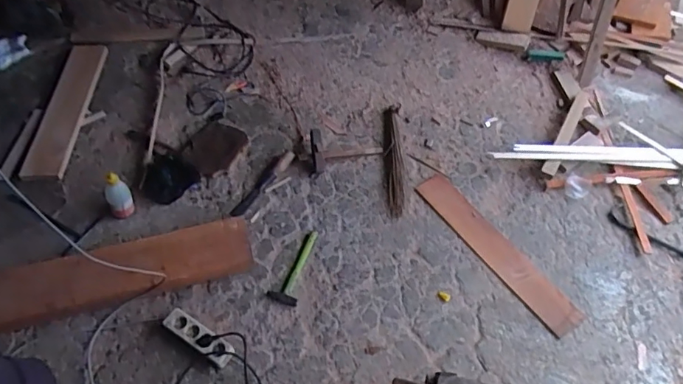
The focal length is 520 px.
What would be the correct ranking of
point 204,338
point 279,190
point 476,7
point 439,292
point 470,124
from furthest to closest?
point 476,7, point 470,124, point 279,190, point 439,292, point 204,338

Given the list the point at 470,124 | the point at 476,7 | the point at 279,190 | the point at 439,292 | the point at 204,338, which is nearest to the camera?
the point at 204,338

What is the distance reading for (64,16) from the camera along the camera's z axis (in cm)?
187.5

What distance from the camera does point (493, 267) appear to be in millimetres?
1532

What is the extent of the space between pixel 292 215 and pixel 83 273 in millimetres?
591

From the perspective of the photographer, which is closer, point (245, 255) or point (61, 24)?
point (245, 255)

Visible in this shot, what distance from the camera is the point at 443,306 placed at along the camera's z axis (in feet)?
4.817

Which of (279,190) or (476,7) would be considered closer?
(279,190)

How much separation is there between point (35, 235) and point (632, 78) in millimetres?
2129

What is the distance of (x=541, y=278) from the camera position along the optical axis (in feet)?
4.961

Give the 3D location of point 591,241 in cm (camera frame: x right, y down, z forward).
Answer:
(77.7, 15.4, 158.7)

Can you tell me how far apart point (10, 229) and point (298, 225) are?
31.58 inches

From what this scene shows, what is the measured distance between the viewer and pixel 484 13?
2.141m

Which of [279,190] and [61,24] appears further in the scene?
[61,24]

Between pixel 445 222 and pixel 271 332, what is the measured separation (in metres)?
0.621

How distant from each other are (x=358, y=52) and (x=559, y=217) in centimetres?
99.4

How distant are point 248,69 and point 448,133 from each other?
0.771 metres

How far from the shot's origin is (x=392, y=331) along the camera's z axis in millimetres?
1419

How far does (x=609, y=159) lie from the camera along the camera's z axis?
5.778ft

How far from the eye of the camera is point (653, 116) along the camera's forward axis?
6.265 ft

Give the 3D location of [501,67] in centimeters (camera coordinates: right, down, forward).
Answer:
(64.5, -50.1, 205.8)

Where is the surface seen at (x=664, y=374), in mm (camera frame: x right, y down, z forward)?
(857, 486, 1357)

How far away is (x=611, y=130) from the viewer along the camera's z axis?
1833mm
